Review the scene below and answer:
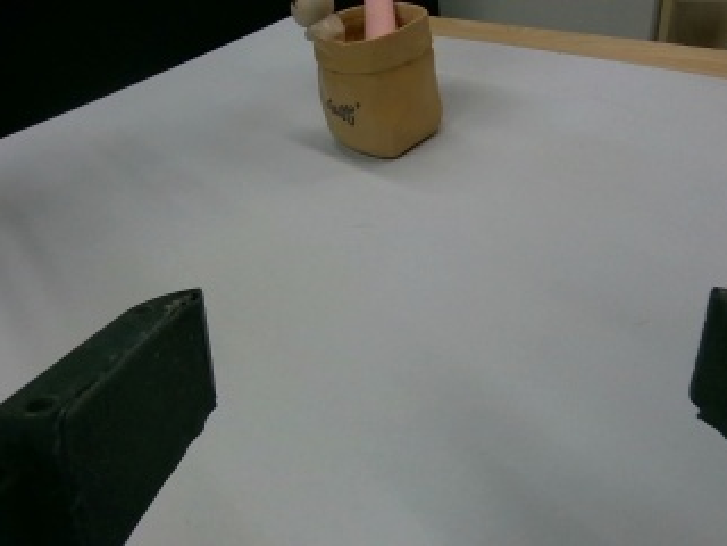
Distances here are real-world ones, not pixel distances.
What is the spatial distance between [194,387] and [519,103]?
1.067 feet

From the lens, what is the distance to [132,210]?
0.355m

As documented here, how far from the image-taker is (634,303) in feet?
0.637

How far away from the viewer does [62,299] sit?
29.5 cm

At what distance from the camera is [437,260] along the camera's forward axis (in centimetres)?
24.2

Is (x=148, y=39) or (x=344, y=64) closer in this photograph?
(x=344, y=64)

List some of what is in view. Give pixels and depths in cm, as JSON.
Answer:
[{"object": "small tan pouch-shaped holder", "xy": [375, 78], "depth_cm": 29.2}]

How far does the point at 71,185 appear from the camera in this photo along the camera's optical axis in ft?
1.345

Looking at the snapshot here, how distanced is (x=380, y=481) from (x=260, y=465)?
4.7 cm

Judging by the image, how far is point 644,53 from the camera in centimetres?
39.9

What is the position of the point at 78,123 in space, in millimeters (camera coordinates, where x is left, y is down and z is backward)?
(285, -150, -520)

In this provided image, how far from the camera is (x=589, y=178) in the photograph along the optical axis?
262mm

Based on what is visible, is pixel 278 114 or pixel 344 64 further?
pixel 278 114

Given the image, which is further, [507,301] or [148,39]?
[148,39]

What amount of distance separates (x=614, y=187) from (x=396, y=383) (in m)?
0.160

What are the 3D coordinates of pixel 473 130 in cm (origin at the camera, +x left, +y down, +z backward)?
(-7.5, -9.6, -32.9)

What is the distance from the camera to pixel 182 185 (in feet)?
1.204

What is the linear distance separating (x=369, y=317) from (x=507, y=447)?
86 millimetres
